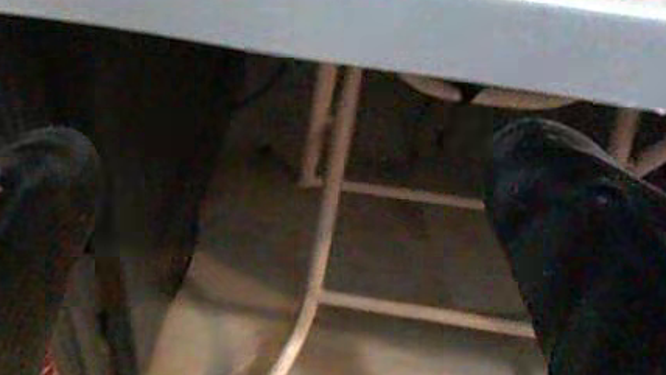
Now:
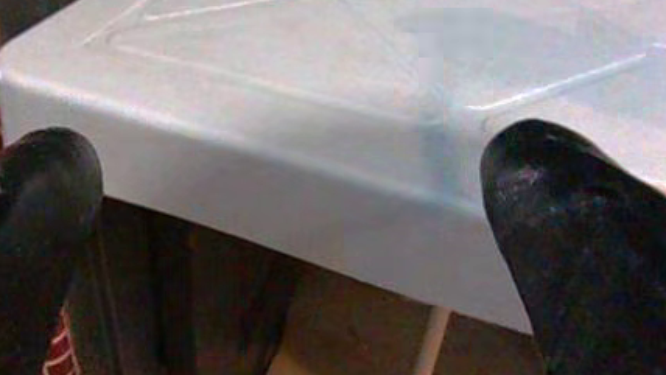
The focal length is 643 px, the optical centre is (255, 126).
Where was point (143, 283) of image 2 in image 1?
hidden
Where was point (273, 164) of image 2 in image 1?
out of view
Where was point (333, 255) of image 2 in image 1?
[221, 29]
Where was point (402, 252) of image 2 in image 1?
[271, 14]
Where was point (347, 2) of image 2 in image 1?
out of view
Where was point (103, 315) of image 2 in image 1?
hidden
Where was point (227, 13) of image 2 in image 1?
out of view
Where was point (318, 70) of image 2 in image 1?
out of view
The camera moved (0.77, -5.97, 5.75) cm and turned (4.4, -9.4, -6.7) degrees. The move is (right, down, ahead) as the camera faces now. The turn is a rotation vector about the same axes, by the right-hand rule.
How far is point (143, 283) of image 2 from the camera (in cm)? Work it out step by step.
Match in image 1: hidden, so can't triangulate
Estimated depth ≈ 48.9 cm
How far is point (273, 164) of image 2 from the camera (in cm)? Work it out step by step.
Match in image 1: out of view, so can't triangulate
Estimated depth ≈ 19.8 cm
